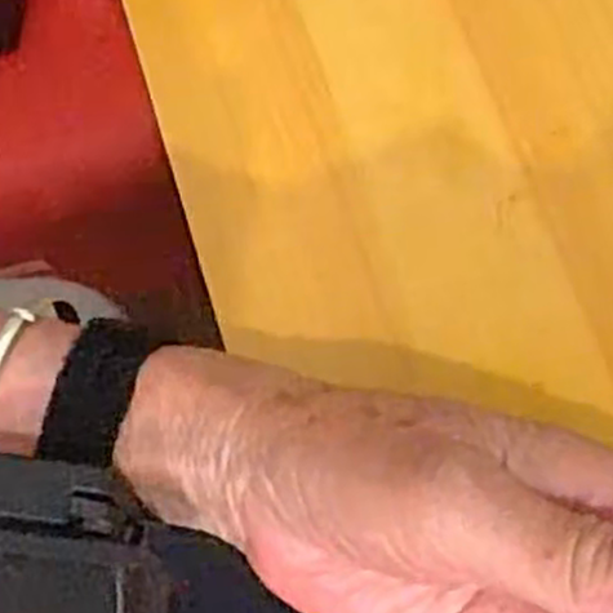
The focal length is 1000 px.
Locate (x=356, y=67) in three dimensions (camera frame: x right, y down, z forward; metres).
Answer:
(0.016, -0.076, 0.318)

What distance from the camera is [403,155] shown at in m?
0.306

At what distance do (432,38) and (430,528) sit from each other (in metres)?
0.173

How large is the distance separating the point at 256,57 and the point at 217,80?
15 mm

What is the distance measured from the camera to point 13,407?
249 millimetres

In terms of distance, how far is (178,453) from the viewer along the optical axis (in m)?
0.243

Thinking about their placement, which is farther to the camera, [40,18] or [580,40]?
[40,18]

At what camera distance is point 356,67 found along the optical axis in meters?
0.318

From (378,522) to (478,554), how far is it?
0.071 feet

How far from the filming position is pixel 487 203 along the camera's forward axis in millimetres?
297

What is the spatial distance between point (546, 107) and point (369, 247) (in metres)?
0.069

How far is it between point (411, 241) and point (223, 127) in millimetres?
73

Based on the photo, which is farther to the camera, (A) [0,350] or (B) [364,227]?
(B) [364,227]

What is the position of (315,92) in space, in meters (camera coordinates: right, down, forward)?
(0.003, -0.068, 0.319)

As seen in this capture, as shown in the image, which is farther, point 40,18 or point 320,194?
point 40,18

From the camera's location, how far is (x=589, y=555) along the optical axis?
194 millimetres

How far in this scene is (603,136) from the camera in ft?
0.974

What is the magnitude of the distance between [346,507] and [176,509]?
60mm

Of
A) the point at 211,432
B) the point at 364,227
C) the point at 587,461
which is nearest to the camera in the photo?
the point at 587,461

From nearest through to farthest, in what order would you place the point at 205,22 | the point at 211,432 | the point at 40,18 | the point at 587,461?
the point at 587,461 < the point at 211,432 < the point at 205,22 < the point at 40,18

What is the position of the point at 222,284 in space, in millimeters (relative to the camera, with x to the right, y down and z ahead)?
(-25, -7, 305)

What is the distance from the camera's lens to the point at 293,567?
241 mm

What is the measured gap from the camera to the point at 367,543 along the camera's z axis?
21.4cm
